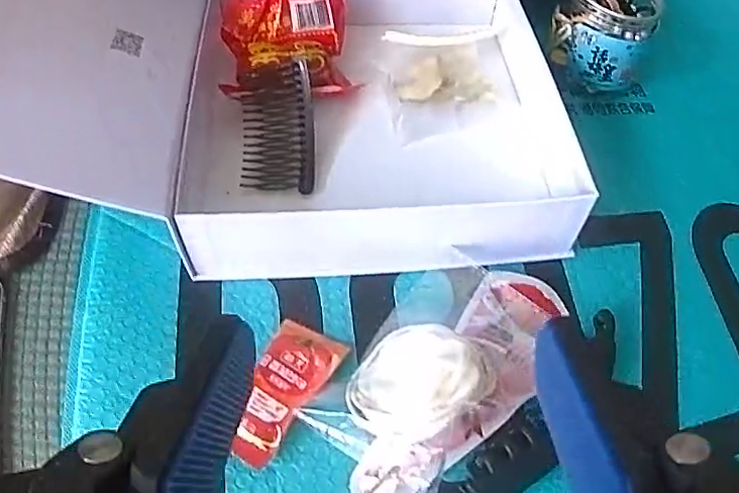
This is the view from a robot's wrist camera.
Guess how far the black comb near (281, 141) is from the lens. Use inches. I'd say 16.9 inches.
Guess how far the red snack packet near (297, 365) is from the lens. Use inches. I'd say 13.1 inches.
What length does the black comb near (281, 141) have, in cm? Somewhere around 9.0 centimeters.
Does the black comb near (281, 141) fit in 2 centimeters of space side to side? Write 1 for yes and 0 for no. 0
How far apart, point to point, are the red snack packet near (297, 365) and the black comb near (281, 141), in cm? Estimated: 16.1 centimeters.
